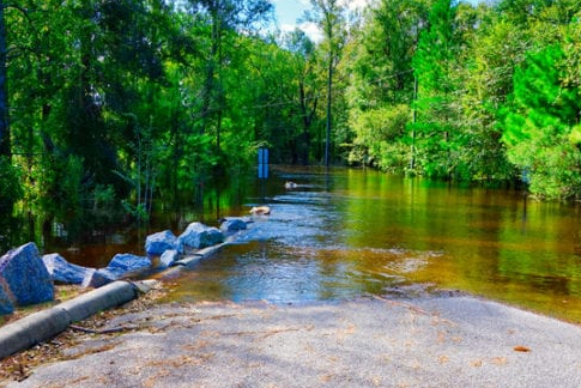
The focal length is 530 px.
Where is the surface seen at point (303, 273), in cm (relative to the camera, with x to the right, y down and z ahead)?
(21, 127, 842)

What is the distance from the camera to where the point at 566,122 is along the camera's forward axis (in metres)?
19.7

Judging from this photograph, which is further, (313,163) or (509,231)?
(313,163)

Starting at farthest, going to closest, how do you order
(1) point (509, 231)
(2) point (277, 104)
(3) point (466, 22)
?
(2) point (277, 104) > (3) point (466, 22) > (1) point (509, 231)

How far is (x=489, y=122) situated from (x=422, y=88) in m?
11.3

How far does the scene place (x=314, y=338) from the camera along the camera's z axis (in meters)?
4.91

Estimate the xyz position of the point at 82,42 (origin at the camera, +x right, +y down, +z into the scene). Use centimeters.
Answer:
(-541, -394, 1394)

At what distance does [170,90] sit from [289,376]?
14.8m

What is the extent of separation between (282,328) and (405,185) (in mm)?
24358

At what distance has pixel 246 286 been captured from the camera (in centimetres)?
752

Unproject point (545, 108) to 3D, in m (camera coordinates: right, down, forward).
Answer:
(9.95, -3.34, 20.25)

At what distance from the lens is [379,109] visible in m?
42.8

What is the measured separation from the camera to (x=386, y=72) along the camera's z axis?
145 ft

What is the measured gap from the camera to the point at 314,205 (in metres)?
18.7

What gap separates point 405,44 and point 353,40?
749 centimetres

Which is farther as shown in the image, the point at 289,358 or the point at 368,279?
the point at 368,279

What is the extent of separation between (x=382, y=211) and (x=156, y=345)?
1305 cm

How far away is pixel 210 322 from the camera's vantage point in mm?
5398

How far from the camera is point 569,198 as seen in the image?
67.5 feet

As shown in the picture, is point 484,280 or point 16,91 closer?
point 484,280

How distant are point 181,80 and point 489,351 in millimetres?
20313

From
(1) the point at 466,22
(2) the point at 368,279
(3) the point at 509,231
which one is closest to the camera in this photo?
(2) the point at 368,279

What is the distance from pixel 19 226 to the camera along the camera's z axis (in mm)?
12838
